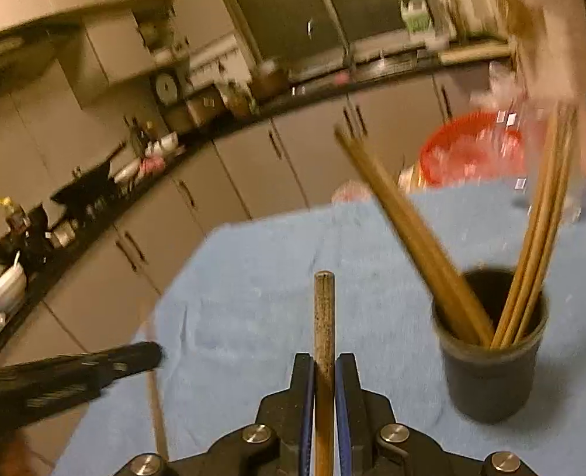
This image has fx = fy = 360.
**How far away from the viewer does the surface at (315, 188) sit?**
Depth: 173.0 cm.

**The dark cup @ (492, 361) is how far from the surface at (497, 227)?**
About 28.9 cm.

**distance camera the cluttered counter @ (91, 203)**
I'd say 137.7 cm.

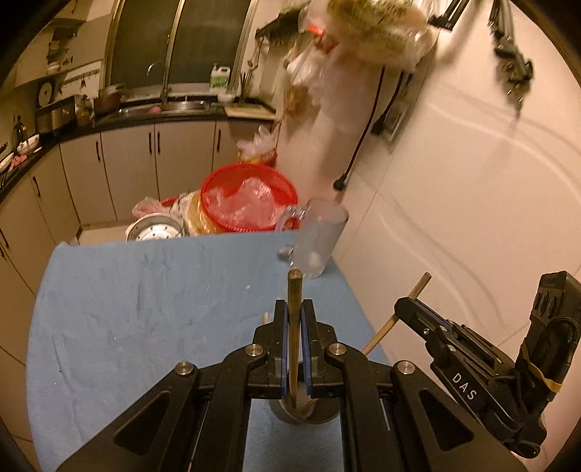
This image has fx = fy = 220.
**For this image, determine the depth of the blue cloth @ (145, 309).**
31.7 cm.

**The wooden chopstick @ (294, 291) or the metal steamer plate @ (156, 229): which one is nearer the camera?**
That would be the wooden chopstick.

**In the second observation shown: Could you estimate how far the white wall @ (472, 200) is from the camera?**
28.4 cm.

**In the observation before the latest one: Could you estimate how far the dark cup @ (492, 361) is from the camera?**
Looks like 17.9 cm.

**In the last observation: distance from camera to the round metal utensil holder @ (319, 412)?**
Its depth is about 20.5 cm.

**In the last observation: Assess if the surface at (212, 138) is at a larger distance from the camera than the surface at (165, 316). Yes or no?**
Yes.

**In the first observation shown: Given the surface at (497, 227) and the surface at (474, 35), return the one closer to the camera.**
the surface at (497, 227)

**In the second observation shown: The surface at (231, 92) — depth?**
The depth is 135.2 cm.

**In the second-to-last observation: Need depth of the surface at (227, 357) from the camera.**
Approximately 41.0 cm.

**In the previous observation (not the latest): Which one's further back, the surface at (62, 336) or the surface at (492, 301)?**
That's the surface at (62, 336).

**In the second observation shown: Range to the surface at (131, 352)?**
It's 25.7 cm away.

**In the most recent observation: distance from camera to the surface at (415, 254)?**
42.2 cm.

